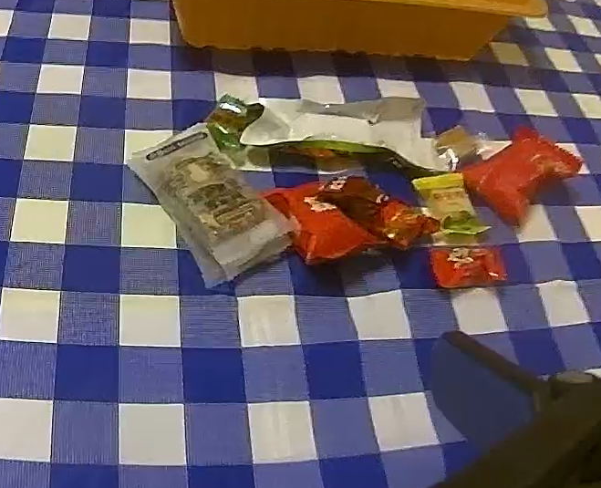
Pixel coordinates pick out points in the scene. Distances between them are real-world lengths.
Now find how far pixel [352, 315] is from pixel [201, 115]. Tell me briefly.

It's about 155 mm.

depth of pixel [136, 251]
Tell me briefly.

I'd estimate 327 mm.

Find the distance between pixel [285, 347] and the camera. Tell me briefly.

312 mm.

